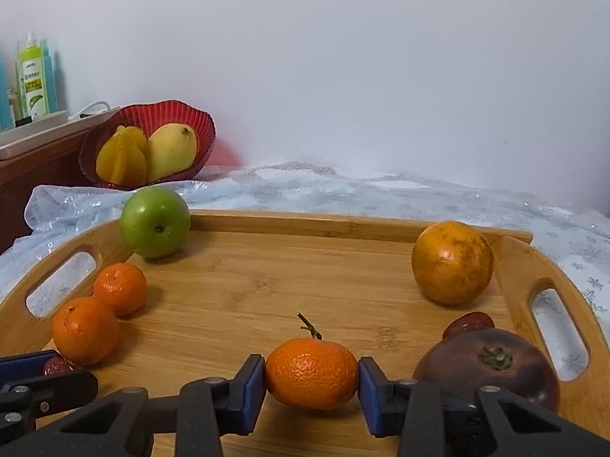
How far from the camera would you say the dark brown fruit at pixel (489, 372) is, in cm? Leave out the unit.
12.6

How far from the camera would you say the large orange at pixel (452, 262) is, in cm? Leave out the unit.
20.8

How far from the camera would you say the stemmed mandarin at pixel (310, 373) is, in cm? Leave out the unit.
12.9

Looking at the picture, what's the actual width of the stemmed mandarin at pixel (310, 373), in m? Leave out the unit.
0.033

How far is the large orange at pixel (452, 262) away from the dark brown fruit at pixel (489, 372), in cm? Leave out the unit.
9.5

